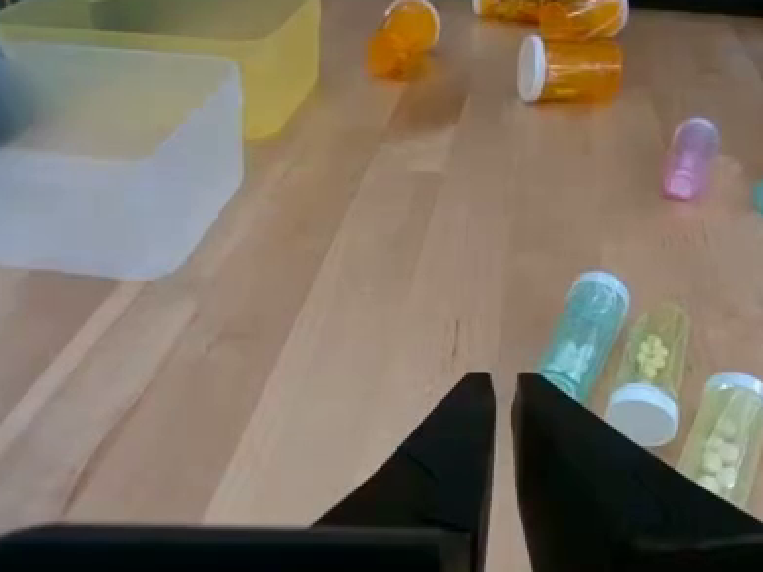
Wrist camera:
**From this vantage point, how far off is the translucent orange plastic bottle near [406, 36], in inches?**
20.3 inches.

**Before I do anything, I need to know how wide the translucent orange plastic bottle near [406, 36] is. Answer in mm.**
43 millimetres.

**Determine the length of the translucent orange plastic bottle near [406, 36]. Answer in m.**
0.073 metres.

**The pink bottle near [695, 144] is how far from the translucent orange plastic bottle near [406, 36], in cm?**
25.2 centimetres.

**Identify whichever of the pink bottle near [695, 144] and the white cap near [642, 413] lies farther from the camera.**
The pink bottle.

